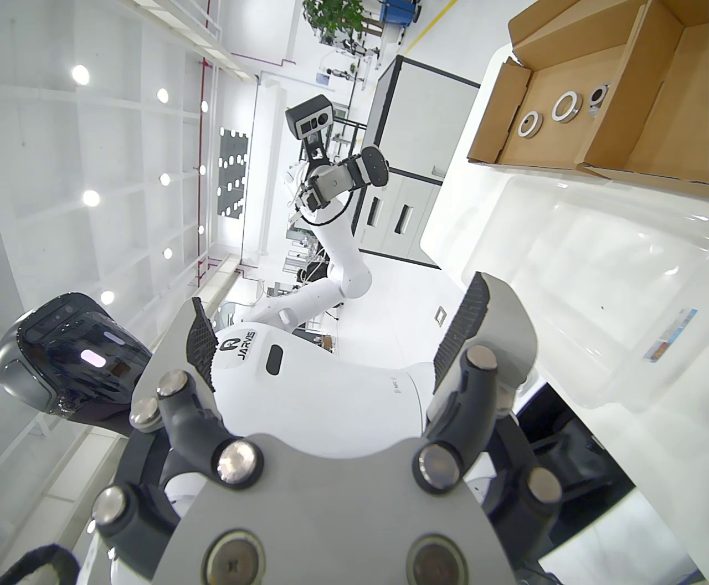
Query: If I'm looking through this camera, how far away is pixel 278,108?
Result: around 17.5 ft
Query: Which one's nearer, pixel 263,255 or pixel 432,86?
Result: pixel 432,86
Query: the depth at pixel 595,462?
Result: around 1.8 ft
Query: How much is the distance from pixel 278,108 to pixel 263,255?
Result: around 10.6 ft
